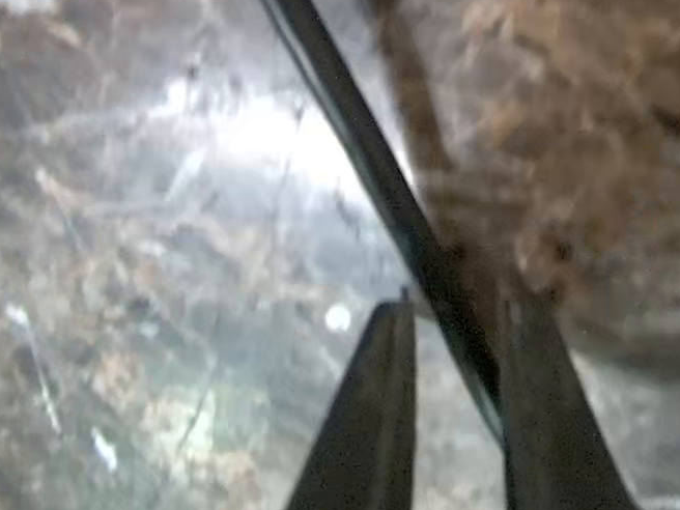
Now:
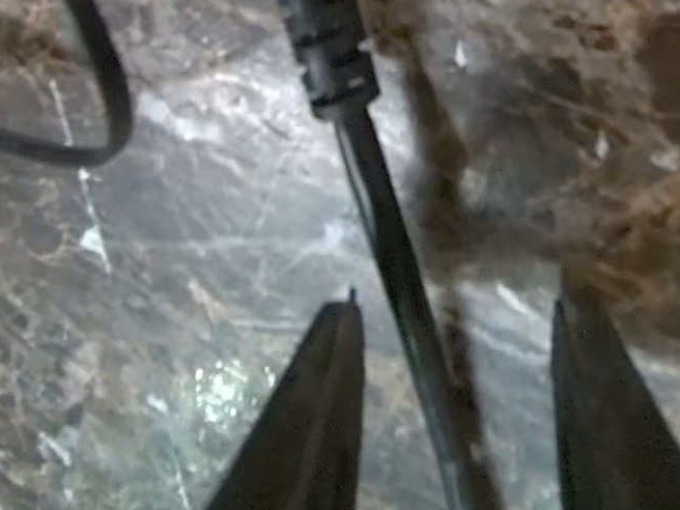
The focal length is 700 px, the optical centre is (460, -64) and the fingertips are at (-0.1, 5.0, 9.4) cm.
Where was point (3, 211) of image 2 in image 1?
out of view
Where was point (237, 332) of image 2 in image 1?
[90, 221]
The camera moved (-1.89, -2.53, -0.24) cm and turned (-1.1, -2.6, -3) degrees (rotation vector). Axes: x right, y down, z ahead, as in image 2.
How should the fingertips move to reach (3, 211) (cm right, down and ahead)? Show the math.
Same point in image 1: out of view, so can't triangulate
Depth ≈ 12.8 cm
Right of the camera ≈ -8.4 cm
Down from the camera ≈ 4.7 cm
From the fingertips = (right, down, depth) - fingertips = (-8.4, 4.7, 12.8) - (-0.1, 5.0, 9.4) = (-8.3, -0.3, 3.4) cm
If I closed now, would that point be between the fingertips? no
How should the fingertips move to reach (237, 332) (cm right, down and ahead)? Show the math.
Same point in image 1: (90, 221)
Lens distortion: small
Without the rotation = (90, 221) rotated by (1.1, 2.6, 3) degrees = (119, 181)
Disparity in y = 181 - 332 = -151 px
Pixels from centre = 181 - (-64) = 245 px
Depth = (focal length * move down - pixels from centre * move ahead) / disparity = (700 * (-2.53) - 245 * (-0.24)) / (-151) = (-1771 - (-58.8)) / (-151) = -1712.2 / (-151) = 11.3 cm
Right of the camera ≈ -3.6 cm
Down from the camera ≈ 6.0 cm
From the fingertips = (right, down, depth) - fingertips = (-3.6, 6.0, 11.3) - (-0.1, 5.0, 9.4) = (-3.5, 1.0, 1.9) cm
If I closed now, would that point be between the fingertips? maybe
